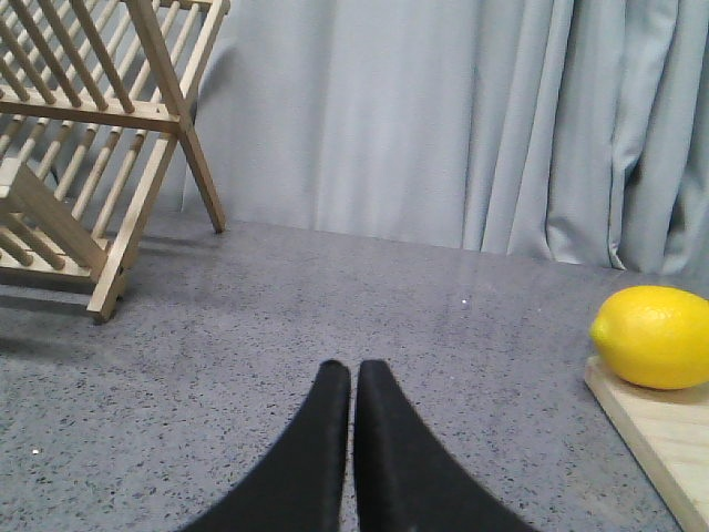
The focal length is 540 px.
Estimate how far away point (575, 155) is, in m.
0.673
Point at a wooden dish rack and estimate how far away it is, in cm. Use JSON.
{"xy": [64, 104], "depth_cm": 46.9}
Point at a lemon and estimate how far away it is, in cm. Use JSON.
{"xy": [648, 331], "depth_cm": 33.1}
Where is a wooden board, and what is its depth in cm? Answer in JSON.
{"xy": [663, 426], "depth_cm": 31.3}
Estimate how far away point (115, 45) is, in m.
0.566
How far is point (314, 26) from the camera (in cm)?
66.8
